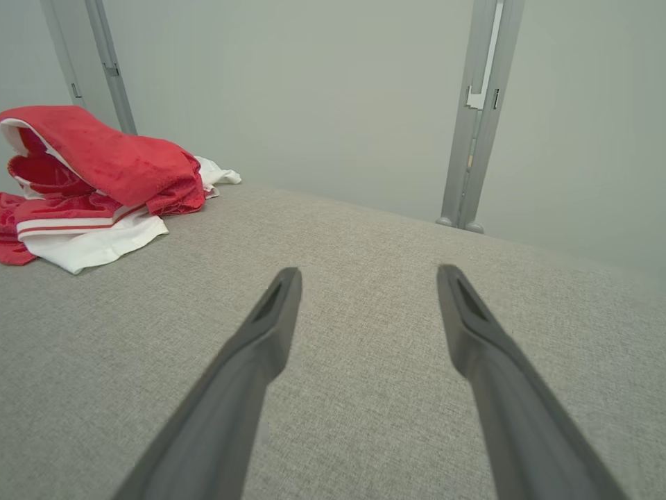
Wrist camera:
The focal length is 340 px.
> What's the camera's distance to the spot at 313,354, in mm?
About 247mm
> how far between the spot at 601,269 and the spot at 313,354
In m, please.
About 0.329m
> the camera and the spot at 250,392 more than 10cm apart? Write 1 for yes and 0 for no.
0
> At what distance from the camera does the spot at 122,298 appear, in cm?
About 31.1cm
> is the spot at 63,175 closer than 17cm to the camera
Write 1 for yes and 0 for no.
0
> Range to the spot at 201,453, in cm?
About 5.8cm
